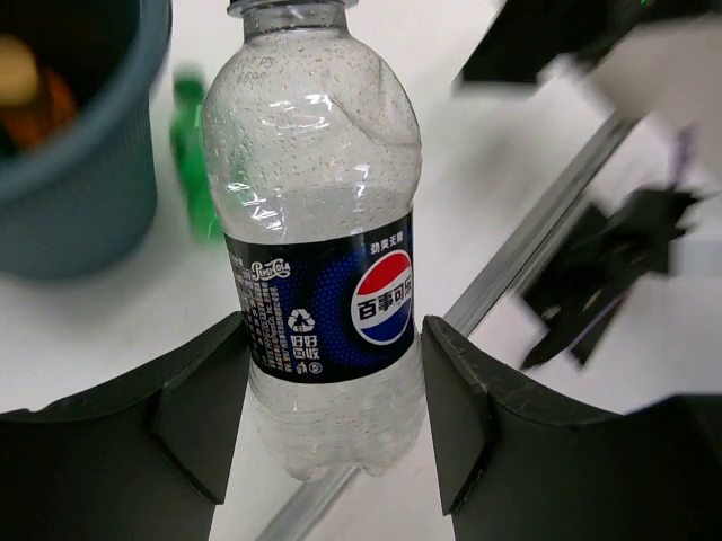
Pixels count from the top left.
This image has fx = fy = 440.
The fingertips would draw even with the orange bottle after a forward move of 203 millimetres.
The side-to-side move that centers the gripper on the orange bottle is 216 millimetres left.
